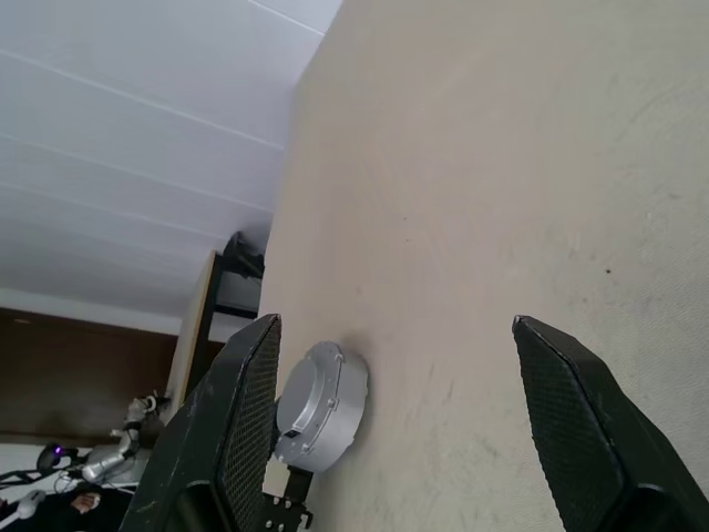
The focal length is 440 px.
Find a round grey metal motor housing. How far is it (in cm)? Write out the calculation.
Position in the image: (321, 405)
Edge pixels: (298, 467), (342, 353)
Size in the image = √((342 − 298)² + (467 − 353)²) = 122 px
True size ≈ 8.4 cm
Distance from the camera = focal length × true size ÷ size in the image = 440 × 8.4 ÷ 122 = 30.3 cm
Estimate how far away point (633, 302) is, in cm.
14.9
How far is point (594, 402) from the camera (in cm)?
7.3
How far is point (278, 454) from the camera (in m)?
0.31
